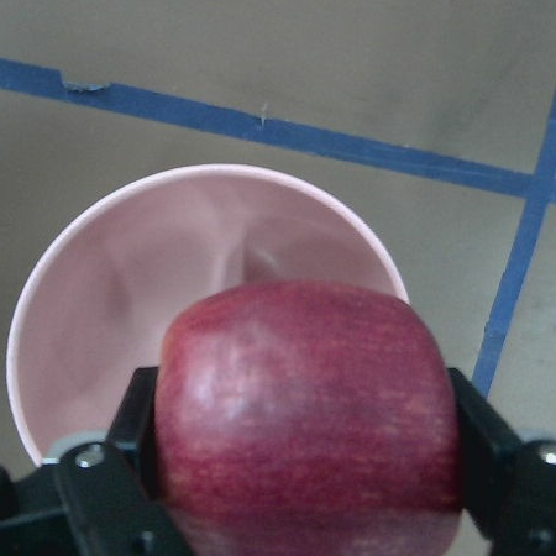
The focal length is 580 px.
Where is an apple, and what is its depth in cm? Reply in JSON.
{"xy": [307, 429], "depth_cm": 11.8}
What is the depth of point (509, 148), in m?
0.228
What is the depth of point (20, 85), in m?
0.197
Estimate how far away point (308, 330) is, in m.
0.131
